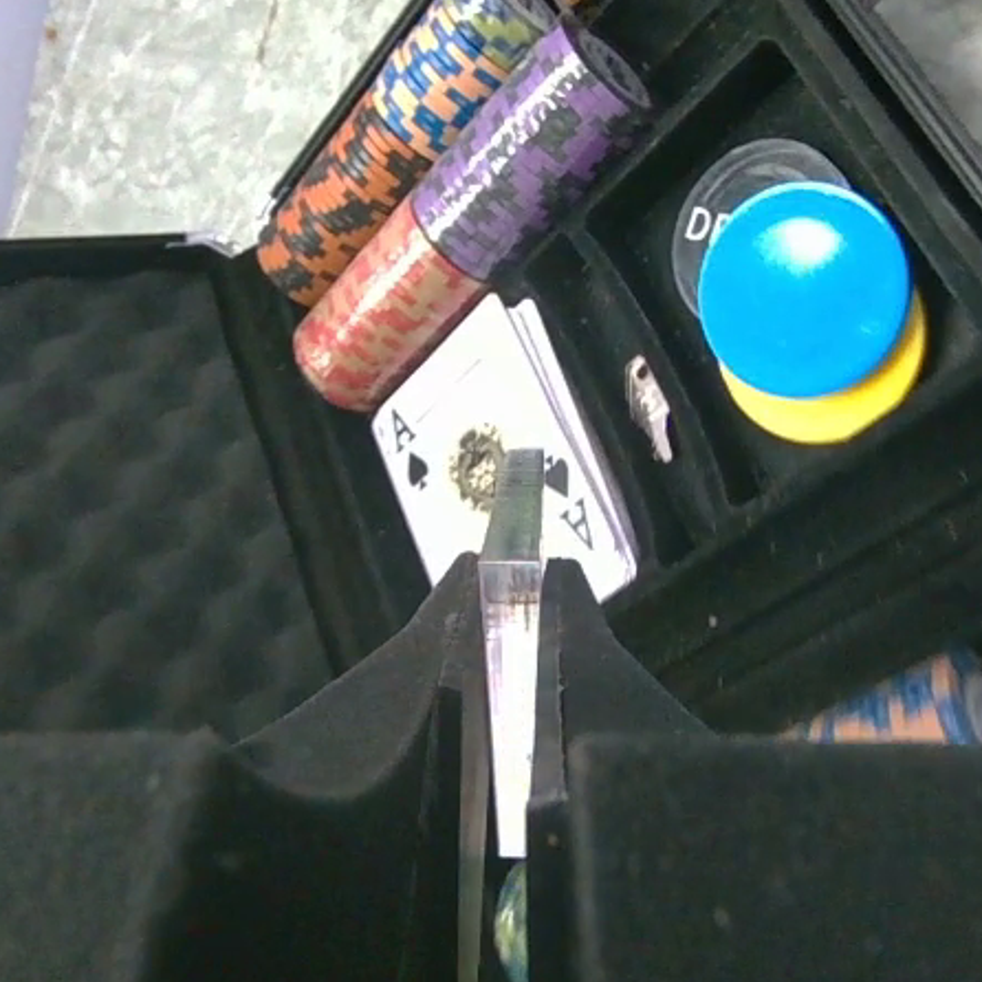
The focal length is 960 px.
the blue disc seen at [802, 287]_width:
5 centimeters.
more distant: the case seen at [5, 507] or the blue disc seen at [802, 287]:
The case.
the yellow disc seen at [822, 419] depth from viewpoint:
22 centimeters.
